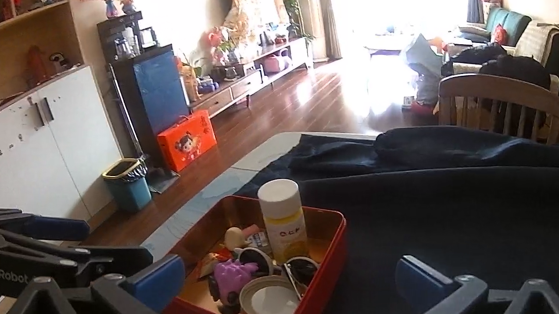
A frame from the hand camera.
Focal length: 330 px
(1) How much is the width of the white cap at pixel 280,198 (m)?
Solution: About 0.04 meters across.
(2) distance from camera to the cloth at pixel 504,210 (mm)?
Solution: I'd estimate 398 millimeters.
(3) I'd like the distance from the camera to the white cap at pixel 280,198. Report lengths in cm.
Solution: Maybe 34 centimeters.
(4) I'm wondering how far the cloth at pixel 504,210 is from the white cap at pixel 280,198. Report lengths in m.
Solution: They're about 0.32 meters apart.
